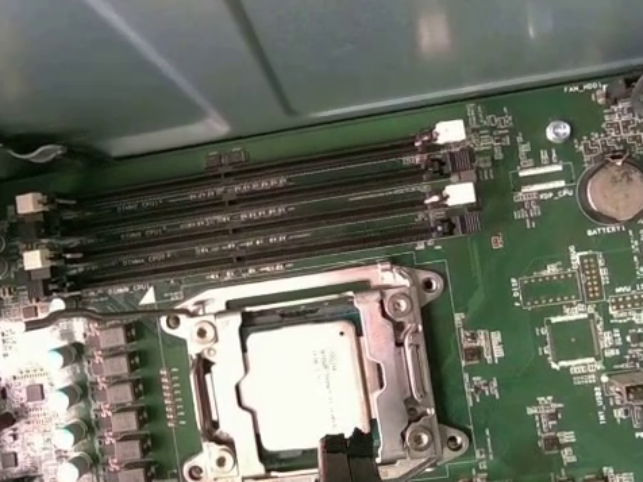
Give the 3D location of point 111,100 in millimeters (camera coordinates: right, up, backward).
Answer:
(-58, 39, -146)

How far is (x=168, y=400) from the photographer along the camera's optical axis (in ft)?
0.645

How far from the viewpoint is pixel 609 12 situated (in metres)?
0.135

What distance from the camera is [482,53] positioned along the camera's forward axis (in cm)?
15.1

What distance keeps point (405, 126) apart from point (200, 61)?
0.285 feet

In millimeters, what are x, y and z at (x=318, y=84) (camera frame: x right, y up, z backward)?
(-1, 46, -155)

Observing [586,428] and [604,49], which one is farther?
[586,428]

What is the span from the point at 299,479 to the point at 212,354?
5.4 cm

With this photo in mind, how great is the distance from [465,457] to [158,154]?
0.156 metres

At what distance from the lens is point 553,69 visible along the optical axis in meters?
0.177

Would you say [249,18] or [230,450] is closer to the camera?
[249,18]

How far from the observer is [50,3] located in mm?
90

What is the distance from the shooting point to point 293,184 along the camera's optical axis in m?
0.193

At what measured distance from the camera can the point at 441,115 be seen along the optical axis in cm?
19.0

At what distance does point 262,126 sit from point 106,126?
0.053m

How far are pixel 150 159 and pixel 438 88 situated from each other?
107mm

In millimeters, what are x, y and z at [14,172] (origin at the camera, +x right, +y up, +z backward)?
(-116, 26, -196)

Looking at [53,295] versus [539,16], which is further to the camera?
[53,295]

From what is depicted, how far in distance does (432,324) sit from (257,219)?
7.3cm

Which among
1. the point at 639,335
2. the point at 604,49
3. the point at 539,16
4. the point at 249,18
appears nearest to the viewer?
the point at 249,18

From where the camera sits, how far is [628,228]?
187mm

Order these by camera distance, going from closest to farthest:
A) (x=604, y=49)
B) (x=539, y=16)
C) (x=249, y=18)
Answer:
(x=249, y=18) → (x=539, y=16) → (x=604, y=49)

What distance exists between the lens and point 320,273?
0.191m
